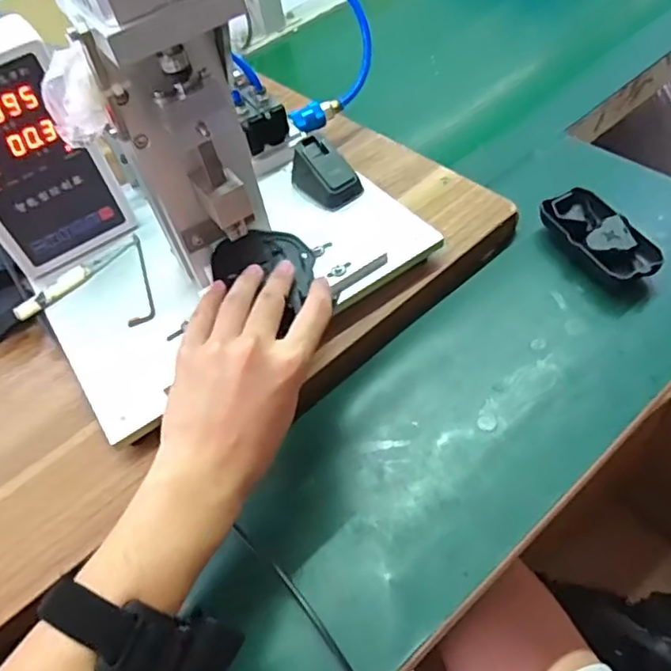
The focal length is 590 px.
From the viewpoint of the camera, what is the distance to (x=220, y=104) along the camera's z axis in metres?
0.395

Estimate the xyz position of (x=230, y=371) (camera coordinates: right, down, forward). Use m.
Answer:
(-0.060, 0.021, 0.339)

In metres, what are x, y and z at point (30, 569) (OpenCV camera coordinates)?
(-0.205, 0.157, 0.400)

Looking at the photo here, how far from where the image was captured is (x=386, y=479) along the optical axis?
1.399 ft

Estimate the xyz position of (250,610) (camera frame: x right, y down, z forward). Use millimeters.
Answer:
(-55, 176, 381)

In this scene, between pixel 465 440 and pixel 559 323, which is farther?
pixel 559 323

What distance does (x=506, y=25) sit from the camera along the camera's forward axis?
1.130 metres

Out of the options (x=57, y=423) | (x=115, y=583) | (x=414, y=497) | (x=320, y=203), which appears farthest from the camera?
(x=320, y=203)

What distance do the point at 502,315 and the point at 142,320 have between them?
301 millimetres

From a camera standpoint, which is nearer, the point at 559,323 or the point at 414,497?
the point at 414,497

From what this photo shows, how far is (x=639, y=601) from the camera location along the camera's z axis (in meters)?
1.010

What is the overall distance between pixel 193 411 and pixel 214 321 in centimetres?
6.5

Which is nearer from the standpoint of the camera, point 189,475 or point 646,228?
point 189,475

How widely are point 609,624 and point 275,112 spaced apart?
3.129ft

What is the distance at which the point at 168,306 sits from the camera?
49.1 cm

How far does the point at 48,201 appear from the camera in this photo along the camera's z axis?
1.632 feet

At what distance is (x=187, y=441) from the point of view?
1.080ft

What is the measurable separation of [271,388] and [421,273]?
0.740 ft

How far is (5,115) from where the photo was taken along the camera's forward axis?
444 mm

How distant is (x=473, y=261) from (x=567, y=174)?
175 millimetres

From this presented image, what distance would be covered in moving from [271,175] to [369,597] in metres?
0.392

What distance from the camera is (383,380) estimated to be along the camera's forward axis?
48.1 centimetres

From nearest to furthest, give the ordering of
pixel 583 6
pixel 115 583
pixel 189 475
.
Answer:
pixel 115 583 < pixel 189 475 < pixel 583 6
